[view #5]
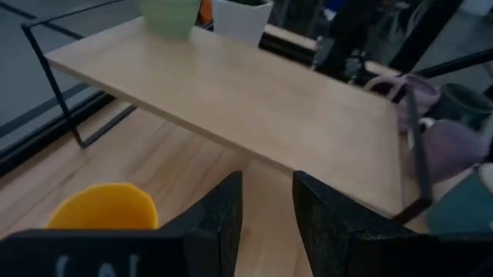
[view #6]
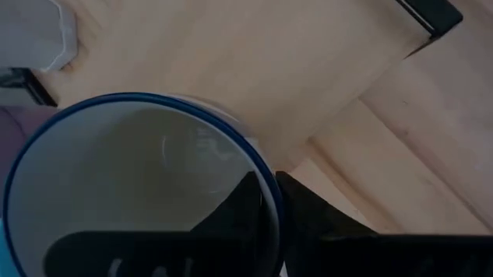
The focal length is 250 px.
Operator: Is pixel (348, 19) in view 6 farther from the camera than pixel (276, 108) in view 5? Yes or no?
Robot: No.
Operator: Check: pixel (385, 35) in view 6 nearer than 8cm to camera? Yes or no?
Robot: No.
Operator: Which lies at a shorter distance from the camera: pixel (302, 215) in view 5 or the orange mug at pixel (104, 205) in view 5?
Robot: Pixel (302, 215) in view 5.
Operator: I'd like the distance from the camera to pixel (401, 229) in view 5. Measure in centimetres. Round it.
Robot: 6cm.
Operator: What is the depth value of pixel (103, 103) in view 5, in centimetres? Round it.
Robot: 42cm.
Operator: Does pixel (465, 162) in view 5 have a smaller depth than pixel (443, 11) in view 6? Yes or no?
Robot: No.
